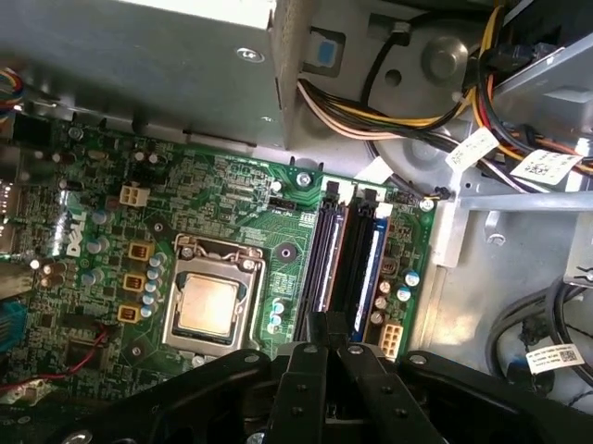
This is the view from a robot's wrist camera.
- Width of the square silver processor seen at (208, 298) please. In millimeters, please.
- 30 millimeters
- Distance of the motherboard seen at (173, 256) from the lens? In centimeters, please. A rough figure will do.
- 21 centimeters
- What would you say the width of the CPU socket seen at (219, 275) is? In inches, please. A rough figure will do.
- 2 inches
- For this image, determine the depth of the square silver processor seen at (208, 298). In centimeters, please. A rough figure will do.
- 21 centimeters
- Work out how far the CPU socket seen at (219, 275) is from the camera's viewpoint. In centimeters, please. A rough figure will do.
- 21 centimeters
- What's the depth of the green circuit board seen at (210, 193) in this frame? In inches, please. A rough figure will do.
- 8 inches
